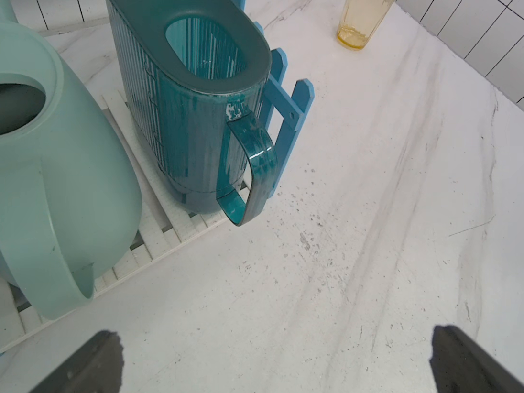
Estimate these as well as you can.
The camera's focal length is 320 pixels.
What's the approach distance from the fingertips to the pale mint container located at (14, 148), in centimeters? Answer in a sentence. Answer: To be level with the pale mint container located at (14, 148), the gripper must still advance 9.5 centimetres.
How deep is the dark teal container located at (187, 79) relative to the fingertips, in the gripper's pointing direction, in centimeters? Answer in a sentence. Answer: Measured along the approach axis, the fingertips are short of the dark teal container located at (187, 79) by 13.6 centimetres.
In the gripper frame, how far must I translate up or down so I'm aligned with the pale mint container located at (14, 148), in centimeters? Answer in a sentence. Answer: On the wrist cam picture, the pale mint container located at (14, 148) is away from where the fingers aim, vertically, by 1.3 centimetres up.
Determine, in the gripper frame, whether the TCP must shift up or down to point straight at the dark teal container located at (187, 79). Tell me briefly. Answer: Move the gripper up.
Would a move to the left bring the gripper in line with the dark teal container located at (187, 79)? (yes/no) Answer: yes
